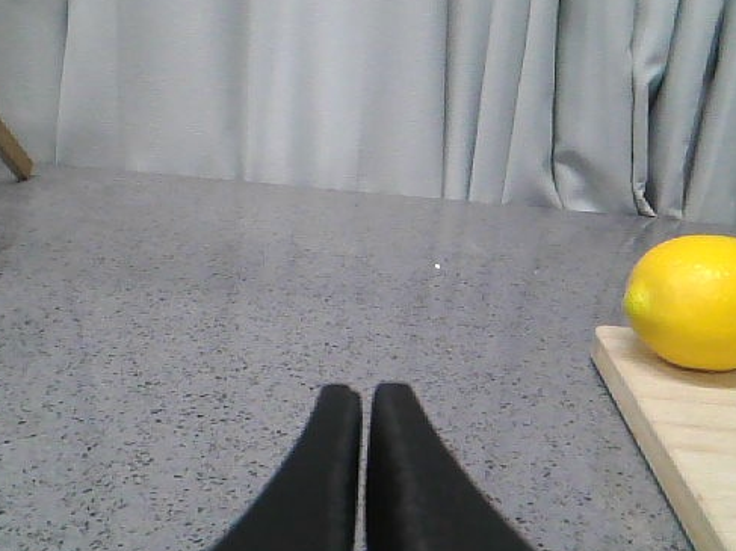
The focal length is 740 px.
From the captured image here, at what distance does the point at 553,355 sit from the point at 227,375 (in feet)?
0.58

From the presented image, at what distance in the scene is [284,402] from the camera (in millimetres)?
344

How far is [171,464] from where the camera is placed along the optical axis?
0.29m

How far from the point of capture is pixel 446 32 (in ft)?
2.23

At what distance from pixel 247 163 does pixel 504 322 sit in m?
0.37

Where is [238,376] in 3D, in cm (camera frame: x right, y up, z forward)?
(-6.2, -4.8, 36.2)

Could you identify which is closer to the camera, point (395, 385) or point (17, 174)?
point (395, 385)

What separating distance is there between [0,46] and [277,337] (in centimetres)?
45.9

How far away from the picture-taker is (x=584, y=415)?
353 millimetres

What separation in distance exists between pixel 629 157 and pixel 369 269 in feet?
1.05

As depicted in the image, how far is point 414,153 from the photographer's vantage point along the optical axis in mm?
709

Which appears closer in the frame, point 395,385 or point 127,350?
point 395,385

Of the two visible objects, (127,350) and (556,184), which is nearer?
(127,350)

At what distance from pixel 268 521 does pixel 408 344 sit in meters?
0.34

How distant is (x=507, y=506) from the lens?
28.7cm

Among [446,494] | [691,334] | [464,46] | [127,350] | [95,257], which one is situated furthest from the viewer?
[464,46]

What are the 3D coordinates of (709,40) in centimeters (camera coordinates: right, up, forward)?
(30.3, 20.9, 65.4)

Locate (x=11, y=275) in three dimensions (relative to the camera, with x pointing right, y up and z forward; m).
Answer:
(-0.215, 0.000, 0.455)

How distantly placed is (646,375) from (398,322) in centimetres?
14.1

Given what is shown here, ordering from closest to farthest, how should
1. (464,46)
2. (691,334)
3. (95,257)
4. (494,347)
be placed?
(691,334)
(494,347)
(95,257)
(464,46)

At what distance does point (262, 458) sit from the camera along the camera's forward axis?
30.3 centimetres

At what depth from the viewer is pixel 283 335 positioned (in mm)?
409

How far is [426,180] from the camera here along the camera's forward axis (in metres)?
0.72
